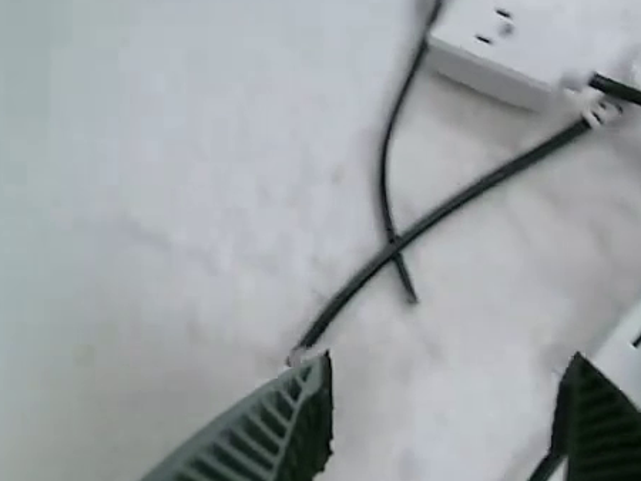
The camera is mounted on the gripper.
> How far back from the lens is point (561,259)?
Approx. 202 millimetres.
> closest to cam between point (190,242) and point (467,263)?
Point (467,263).
> Point (64,256) vs point (581,192): is the first one farther from the camera?
Yep.
> What is the depth value of point (346,439)?
Approx. 208 millimetres.
> Find the depth of point (512,357).
Approx. 198 millimetres.
